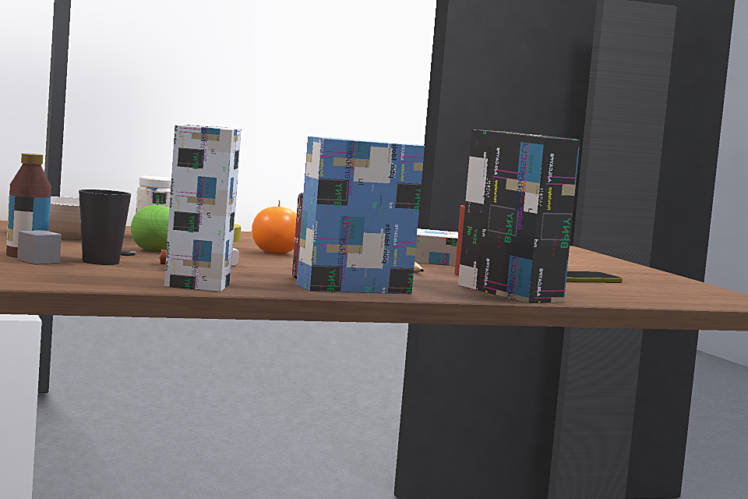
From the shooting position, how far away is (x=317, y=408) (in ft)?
15.187

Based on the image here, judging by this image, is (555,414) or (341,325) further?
(341,325)

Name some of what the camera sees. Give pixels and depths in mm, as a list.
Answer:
- box (359, 216): 1876 mm
- cube (39, 247): 1904 mm

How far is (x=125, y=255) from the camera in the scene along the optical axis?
2.071 m

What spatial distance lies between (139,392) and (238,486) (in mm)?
1078

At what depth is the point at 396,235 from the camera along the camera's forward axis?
189.9 centimetres

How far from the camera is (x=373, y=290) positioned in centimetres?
189.8

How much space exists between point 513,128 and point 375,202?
5.768 feet

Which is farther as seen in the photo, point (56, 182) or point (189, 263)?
point (56, 182)

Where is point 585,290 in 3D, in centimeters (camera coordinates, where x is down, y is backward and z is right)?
(6.2, -211.5, 32.1)

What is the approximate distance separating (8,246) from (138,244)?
230 millimetres

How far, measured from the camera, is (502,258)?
197.0 centimetres

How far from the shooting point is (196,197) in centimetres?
178.7

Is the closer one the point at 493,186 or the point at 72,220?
the point at 493,186

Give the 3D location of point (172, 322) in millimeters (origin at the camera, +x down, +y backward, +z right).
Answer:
(315, -6024, -871)

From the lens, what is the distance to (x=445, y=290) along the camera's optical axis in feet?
6.518

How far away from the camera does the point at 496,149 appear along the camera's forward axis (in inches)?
77.98

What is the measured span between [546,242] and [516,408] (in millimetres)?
1825
